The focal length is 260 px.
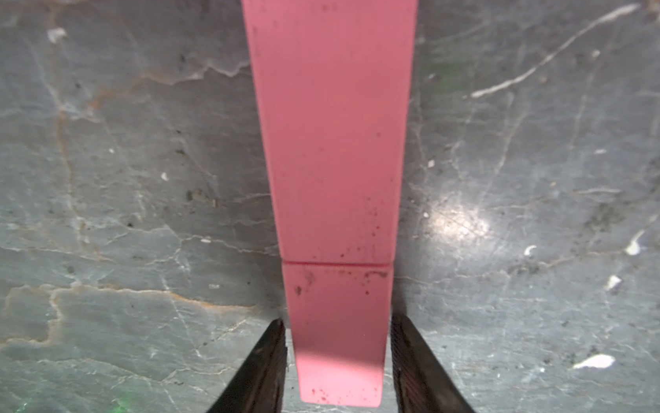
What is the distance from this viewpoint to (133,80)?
0.212ft

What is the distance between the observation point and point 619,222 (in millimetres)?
70

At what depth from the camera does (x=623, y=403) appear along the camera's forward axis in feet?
0.355

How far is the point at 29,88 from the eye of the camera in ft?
0.225

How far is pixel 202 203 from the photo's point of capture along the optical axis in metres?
0.080

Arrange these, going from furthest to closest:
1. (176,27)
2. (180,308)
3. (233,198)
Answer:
(180,308)
(233,198)
(176,27)

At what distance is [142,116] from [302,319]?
0.221 feet

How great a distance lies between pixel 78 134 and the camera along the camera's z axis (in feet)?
0.241

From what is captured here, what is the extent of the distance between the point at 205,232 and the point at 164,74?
4.4 centimetres

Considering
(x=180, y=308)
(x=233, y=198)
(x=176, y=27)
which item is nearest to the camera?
(x=176, y=27)

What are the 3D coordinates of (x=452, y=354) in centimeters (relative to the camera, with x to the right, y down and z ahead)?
(4.7, 5.3, 10.3)

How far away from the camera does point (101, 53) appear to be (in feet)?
0.205

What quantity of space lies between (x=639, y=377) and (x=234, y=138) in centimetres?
16.5

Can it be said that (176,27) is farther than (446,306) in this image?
No

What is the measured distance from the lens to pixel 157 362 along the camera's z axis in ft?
0.407

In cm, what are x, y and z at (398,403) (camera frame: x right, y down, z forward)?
(2.2, 5.8, 8.6)

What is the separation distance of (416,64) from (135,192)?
0.085 m

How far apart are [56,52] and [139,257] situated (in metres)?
0.059

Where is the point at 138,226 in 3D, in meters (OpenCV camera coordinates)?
(-0.061, 0.006, 0.087)

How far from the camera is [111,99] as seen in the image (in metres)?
0.068

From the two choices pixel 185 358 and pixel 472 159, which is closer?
pixel 472 159

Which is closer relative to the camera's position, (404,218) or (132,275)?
(404,218)
